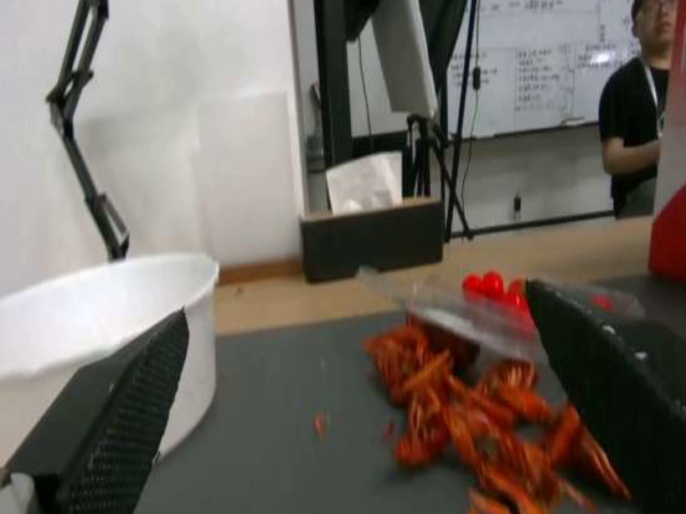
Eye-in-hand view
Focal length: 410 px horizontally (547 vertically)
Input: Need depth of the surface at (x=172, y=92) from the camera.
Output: 0.64 m
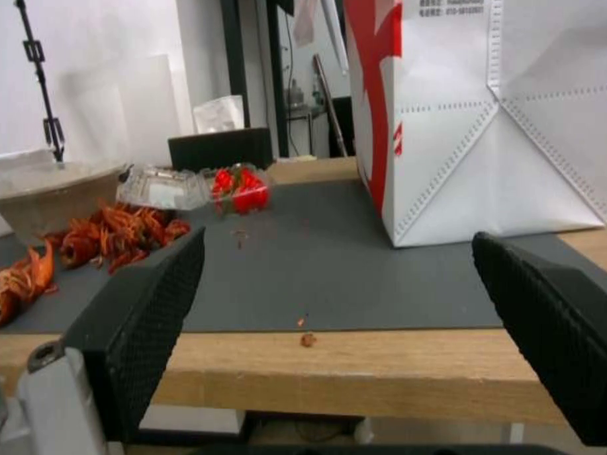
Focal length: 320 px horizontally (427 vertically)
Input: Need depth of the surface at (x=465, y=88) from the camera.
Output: 0.27 m
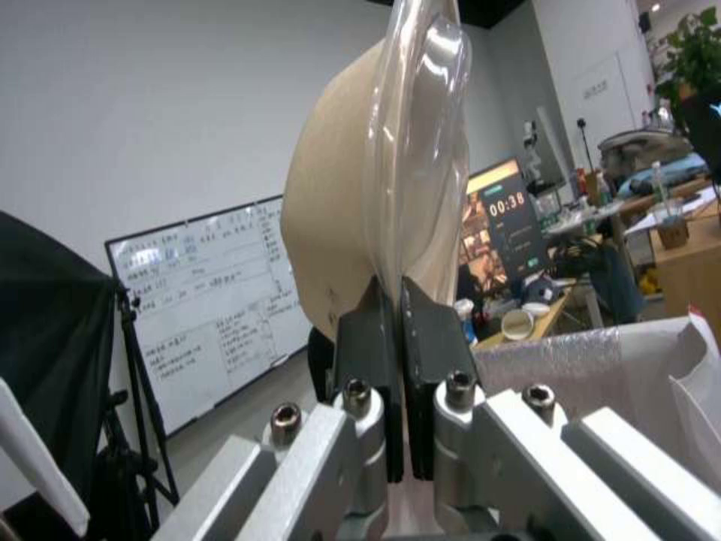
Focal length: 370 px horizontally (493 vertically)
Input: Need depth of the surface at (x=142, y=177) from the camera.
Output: 2.18 m
